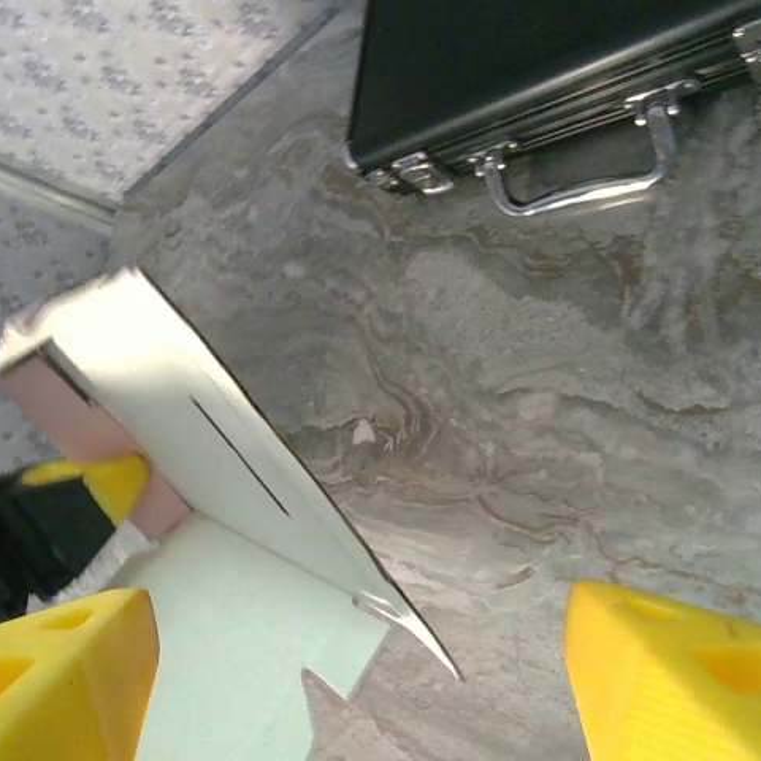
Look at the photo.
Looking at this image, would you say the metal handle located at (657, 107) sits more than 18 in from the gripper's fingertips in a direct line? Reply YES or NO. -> NO
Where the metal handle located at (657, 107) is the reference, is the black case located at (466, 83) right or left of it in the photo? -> Left
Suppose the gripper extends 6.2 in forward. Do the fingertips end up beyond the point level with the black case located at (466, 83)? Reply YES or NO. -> NO
